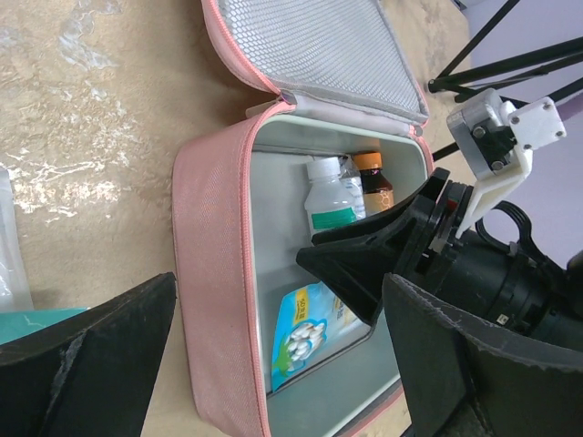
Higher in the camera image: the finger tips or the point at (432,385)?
the finger tips
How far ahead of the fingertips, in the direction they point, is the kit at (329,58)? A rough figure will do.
~18 cm
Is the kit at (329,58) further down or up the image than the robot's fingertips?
up
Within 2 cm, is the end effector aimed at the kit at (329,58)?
no
